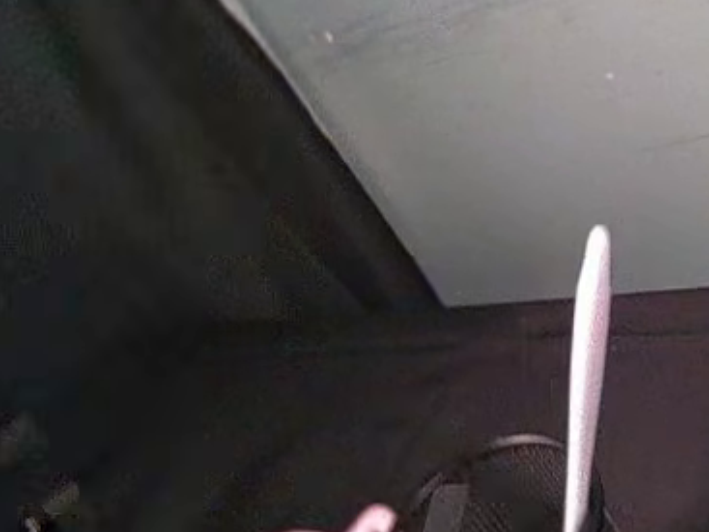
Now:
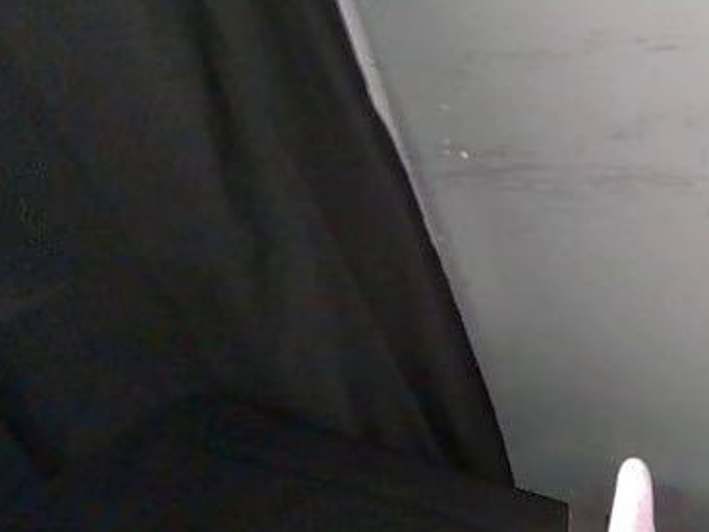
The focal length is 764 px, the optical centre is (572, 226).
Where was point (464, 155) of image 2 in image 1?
[329, 37]
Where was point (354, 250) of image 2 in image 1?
[249, 161]
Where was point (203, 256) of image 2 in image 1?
[95, 195]
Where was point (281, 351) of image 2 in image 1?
[204, 275]
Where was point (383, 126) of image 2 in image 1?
[242, 28]
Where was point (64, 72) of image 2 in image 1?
out of view
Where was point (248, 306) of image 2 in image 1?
[157, 237]
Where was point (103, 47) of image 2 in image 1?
out of view
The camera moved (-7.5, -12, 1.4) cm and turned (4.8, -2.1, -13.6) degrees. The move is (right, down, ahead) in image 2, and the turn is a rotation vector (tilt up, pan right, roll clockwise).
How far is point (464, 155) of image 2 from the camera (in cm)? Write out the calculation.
Match in image 1: (329, 37)
Lens distortion: small
Corrected for the turn = (329, 37) rotated by (-4.8, 2.1, 13.6) degrees = (406, 58)
Shift in y = 58 - 155 = -97 px
Pixels from centre = 58 - 226 = -168 px
Depth = (focal length * move down - pixels from centre * move ahead) / shift = (764 * (-12) - (-168) * 1.4) / (-97) = (-9168 - (-235.2)) / (-97) = -8932.8 / (-97) = 92.1 cm
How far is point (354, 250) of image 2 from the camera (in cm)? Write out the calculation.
Match in image 1: (249, 161)
Lens distortion: small
Corrected for the turn = (249, 161) rotated by (-4.8, 2.1, 13.6) degrees = (300, 156)
Shift in y = 156 - 250 = -94 px
Pixels from centre = 156 - 226 = -70 px
Depth = (focal length * move down - pixels from centre * move ahead) / shift = (764 * (-12) - (-70) * 1.4) / (-94) = (-9168 - (-98)) / (-94) = -9070 / (-94) = 96.5 cm
